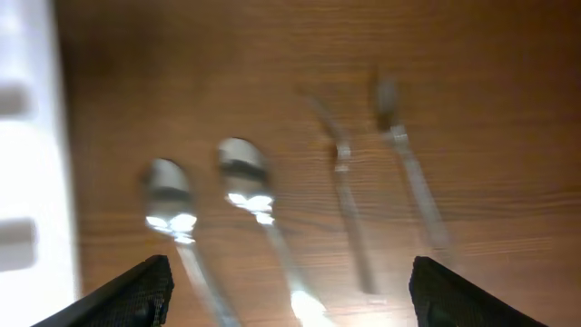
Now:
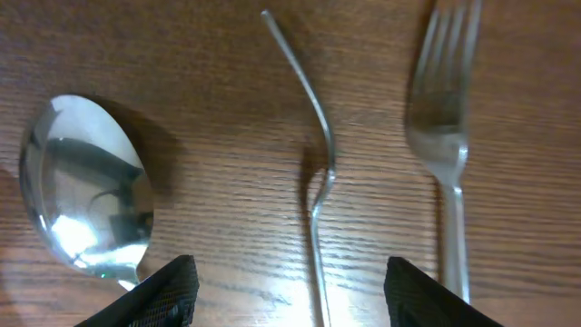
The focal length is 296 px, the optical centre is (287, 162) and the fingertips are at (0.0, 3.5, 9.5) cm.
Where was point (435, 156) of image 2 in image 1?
[390, 141]
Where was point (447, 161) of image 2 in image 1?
[399, 142]
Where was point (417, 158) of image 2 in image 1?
[383, 145]
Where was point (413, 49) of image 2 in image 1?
[368, 97]
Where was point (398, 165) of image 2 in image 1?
[375, 149]
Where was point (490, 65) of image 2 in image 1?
[408, 98]
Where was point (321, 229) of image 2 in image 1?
[346, 187]
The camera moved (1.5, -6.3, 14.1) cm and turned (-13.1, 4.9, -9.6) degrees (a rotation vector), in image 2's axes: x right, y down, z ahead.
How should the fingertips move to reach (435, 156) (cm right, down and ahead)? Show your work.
In image 1: (390, 141)
Lens distortion: small
Without the rotation = (390, 141) rotated by (13.1, -4.9, 9.6) degrees = (373, 88)
Disparity in y = 88 - 156 = -68 px
Pixels from centre = 88 - 162 = -74 px
Depth = (focal length * move down - pixels from centre * move ahead) / disparity = (296 * (-6.3) - (-74) * 14.1) / (-68) = (-1864.8 - (-1043.4)) / (-68) = -821.4 / (-68) = 12.1 cm
Right of the camera = (x - centre x) * depth / focal length = (435 - 287) * 12.1 / 296 = 6.0 cm
Down from the camera = (y - centre y) * depth / focal length = (156 - 162) * 12.1 / 296 = -0.2 cm
Offset = (right, down, depth) - fingertips = (6.0, -0.2, 12.1) - (0.0, 3.5, 9.5) = (6.0, -3.7, 2.6) cm
Between the fingers? no
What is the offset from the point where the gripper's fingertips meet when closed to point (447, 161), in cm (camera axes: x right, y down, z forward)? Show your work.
In image 1: (399, 142)
Lens distortion: small
Without the rotation = (399, 142) rotated by (13.1, -4.9, 9.6) degrees = (382, 91)
Disparity in y = 91 - 161 = -70 px
Pixels from centre = 91 - 162 = -71 px
Depth = (focal length * move down - pixels from centre * move ahead) / disparity = (296 * (-6.3) - (-71) * 14.1) / (-70) = (-1864.8 - (-1001.1)) / (-70) = -863.7 / (-70) = 12.3 cm
Right of the camera = (x - centre x) * depth / focal length = (447 - 287) * 12.3 / 296 = 6.6 cm
Down from the camera = (y - centre y) * depth / focal length = (161 - 162) * 12.3 / 296 = 0.0 cm
Offset = (right, down, depth) - fingertips = (6.6, 0.0, 12.3) - (0.0, 3.5, 9.5) = (6.6, -3.5, 2.8) cm
Between the fingers? no
